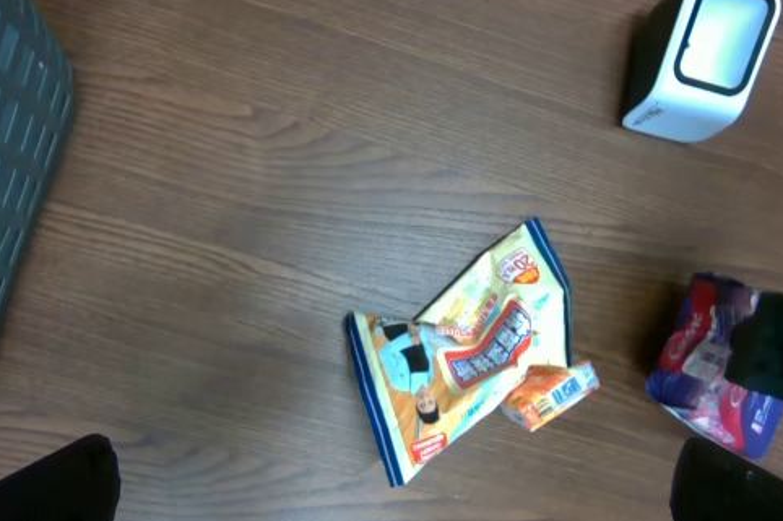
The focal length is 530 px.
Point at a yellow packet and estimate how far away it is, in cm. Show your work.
Location: (441, 362)
Endpoints: (366, 405), (571, 296)
Size in the image = sqrt((571 - 366)^2 + (405 - 296)^2) = 232 px
Real size: about 19.8 cm
Distance from the camera = focal length * real size / size in the image = 530 * 19.8 / 232 = 45.2 cm
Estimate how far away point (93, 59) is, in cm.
42.8
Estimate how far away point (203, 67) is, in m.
0.443
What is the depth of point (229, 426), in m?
0.435
